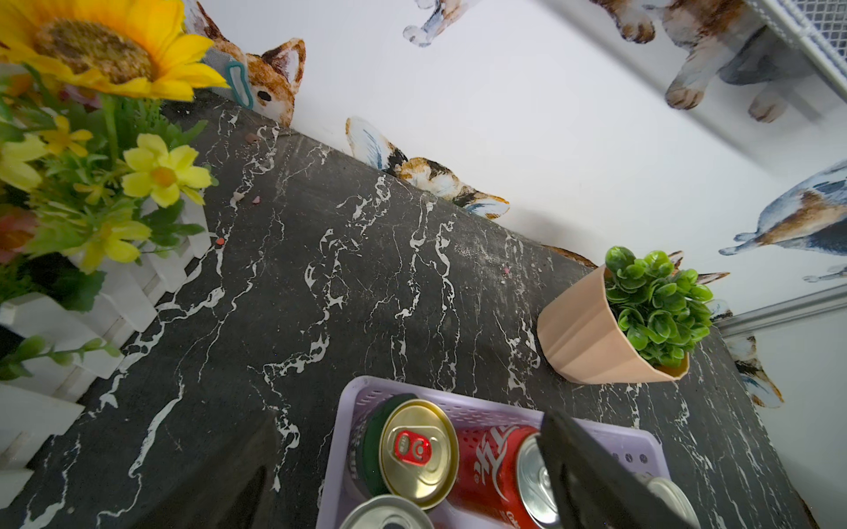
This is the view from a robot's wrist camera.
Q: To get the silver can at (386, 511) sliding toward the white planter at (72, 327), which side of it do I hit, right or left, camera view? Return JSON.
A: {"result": "right"}
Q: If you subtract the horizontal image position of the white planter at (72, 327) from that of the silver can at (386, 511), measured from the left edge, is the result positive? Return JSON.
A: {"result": "yes"}
